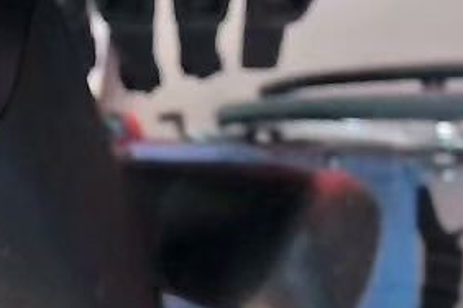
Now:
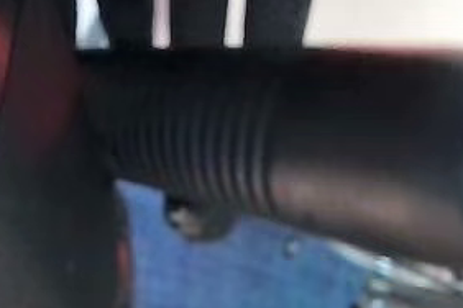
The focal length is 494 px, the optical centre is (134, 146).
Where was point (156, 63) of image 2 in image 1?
moved
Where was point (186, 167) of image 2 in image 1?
moved
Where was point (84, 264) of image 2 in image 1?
on the gripper
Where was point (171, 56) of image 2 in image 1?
moved
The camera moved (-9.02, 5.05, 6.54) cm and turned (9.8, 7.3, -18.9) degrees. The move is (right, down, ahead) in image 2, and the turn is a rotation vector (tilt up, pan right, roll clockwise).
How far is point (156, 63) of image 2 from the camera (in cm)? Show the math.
Match in image 1: it moved, so can't triangulate
Depth ~ 7.9 cm
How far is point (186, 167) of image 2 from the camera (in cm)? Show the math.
Match in image 1: it moved, so can't triangulate
Depth ~ 7.5 cm
